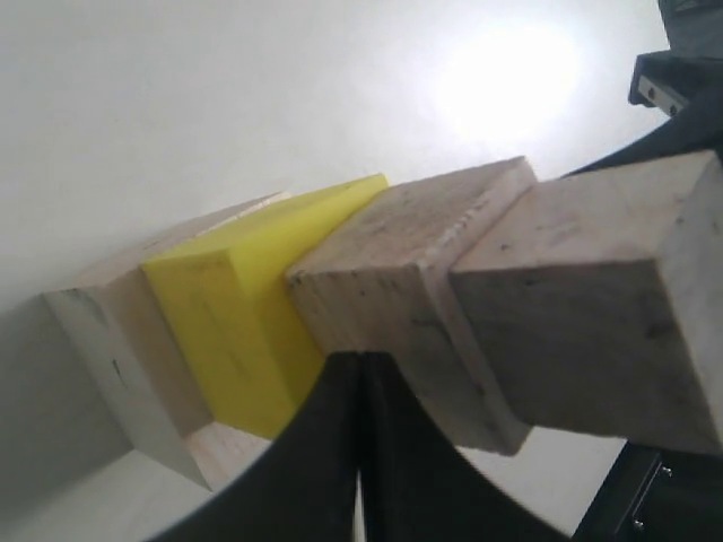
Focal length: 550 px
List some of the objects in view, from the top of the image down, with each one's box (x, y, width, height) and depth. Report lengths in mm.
1. wooden block: [451, 152, 272, 301], 87 mm
2. wooden block: [287, 159, 247, 294], 112 mm
3. yellow block: [143, 175, 244, 263], 145 mm
4. wooden block: [46, 194, 238, 295], 177 mm

